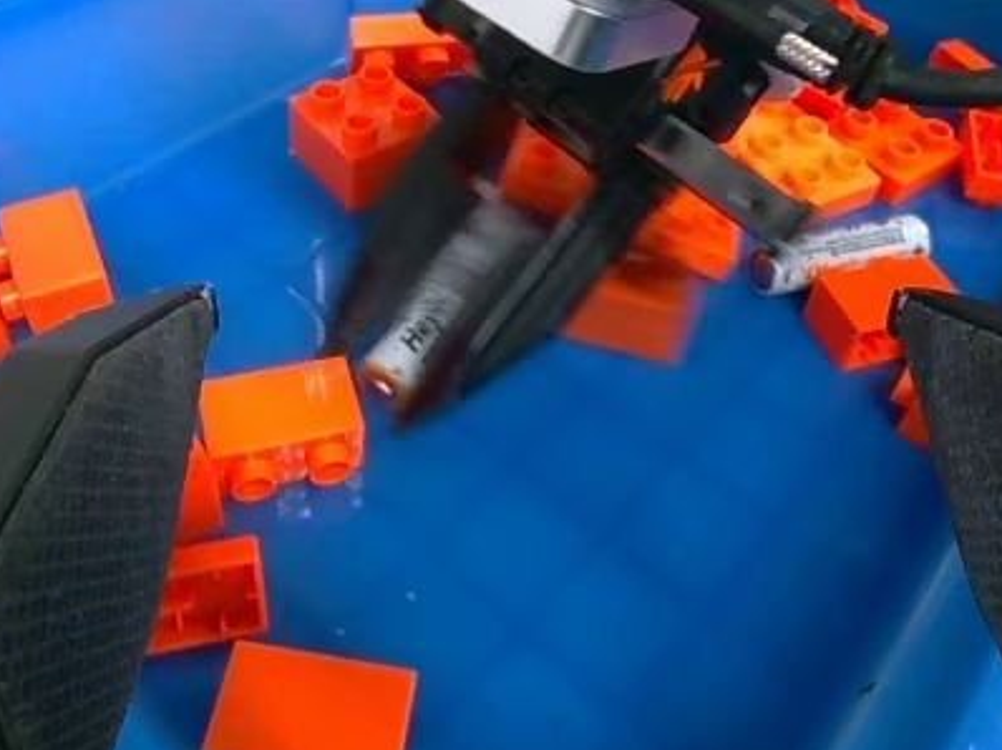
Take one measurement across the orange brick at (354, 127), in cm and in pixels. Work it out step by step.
Actual size ≈ 3.4 cm
Edge pixels: (312, 170), (399, 83)
Size in pixels = sqrt((399 - 312)^2 + (170 - 83)^2) = 123 px
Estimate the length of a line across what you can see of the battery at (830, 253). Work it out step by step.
Actual size ≈ 4.5 cm
Edge pixels: (751, 277), (925, 226)
Size in pixels = sqrt((925 - 751)^2 + (277 - 226)^2) = 181 px
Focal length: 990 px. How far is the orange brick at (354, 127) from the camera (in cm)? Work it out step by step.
Depth = focal length * actual size / size in pixels = 990 * 3.4 / 123 = 27.4 cm
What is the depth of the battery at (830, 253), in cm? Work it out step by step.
Depth = focal length * actual size / size in pixels = 990 * 4.5 / 181 = 24.6 cm
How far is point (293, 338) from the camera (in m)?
0.23
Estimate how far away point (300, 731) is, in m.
0.16
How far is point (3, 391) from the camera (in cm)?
7.3
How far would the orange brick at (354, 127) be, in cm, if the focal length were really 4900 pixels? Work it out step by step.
Depth = focal length * actual size / size in pixels = 4900 * 3.4 / 123 = 135.4 cm
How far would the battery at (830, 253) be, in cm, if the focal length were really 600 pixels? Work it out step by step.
Depth = focal length * actual size / size in pixels = 600 * 4.5 / 181 = 14.9 cm
